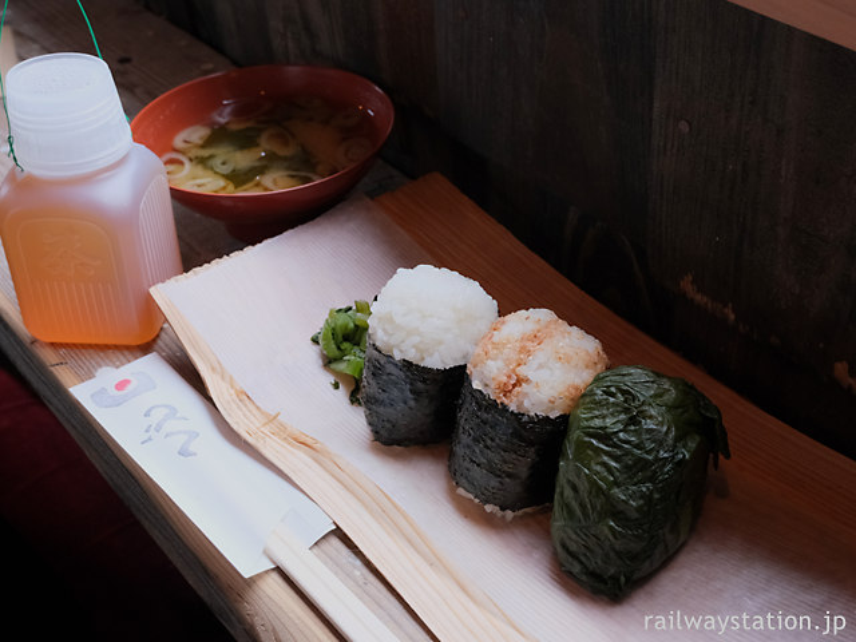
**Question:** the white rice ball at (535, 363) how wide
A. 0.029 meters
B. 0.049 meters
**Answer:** B

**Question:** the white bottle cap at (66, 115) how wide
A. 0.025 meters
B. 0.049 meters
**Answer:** B

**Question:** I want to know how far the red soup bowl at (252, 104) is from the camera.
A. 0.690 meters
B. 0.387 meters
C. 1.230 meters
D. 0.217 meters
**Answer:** A

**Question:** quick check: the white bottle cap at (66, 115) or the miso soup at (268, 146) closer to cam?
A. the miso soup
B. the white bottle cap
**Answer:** B

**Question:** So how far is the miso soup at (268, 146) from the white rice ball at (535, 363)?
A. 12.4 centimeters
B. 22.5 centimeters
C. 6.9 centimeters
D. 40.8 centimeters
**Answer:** B

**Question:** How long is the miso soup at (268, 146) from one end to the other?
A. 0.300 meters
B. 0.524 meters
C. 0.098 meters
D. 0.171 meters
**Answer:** C

